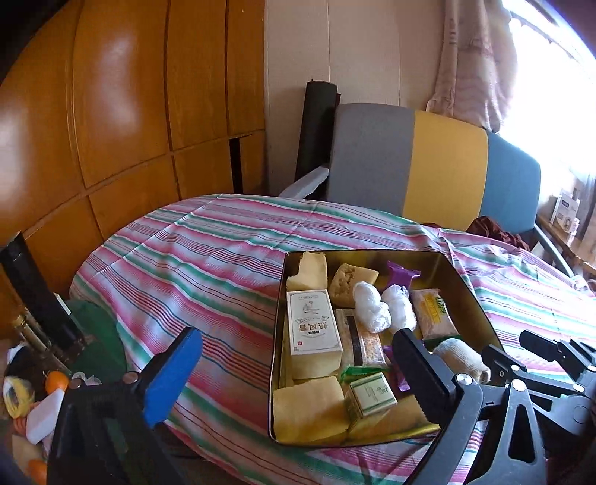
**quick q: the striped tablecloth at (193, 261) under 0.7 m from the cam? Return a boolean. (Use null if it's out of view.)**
True

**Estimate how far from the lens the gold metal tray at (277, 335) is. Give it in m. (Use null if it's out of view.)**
0.233

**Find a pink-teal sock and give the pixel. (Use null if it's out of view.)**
null

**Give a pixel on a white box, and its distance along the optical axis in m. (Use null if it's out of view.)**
(313, 328), 0.232 m

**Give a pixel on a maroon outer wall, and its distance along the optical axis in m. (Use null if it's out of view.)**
null

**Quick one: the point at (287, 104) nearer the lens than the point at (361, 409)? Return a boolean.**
False

